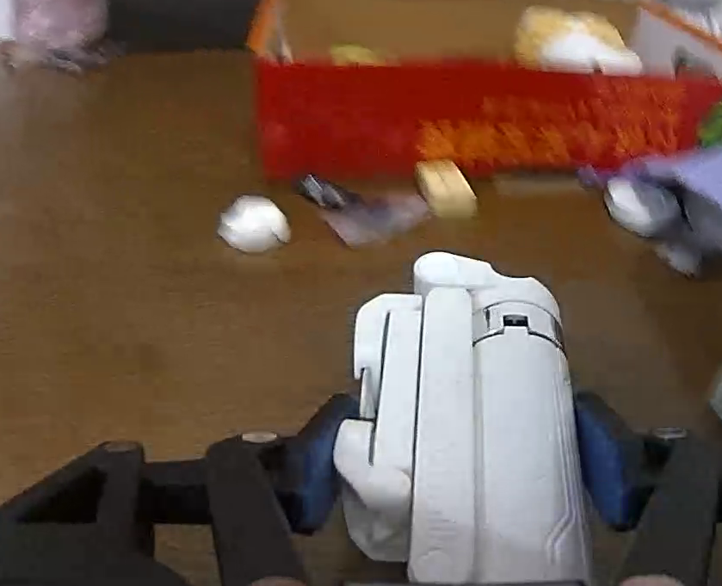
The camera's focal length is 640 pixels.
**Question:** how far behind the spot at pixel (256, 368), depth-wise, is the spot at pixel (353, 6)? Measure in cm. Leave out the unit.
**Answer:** 25.4

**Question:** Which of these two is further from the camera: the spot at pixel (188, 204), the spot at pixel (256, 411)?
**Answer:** spot at pixel (188, 204)

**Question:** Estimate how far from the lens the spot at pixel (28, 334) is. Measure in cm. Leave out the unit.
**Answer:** 24.1

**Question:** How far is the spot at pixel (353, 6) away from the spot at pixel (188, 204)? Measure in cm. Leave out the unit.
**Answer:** 25.8

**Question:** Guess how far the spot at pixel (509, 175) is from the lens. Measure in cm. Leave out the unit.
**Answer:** 34.9

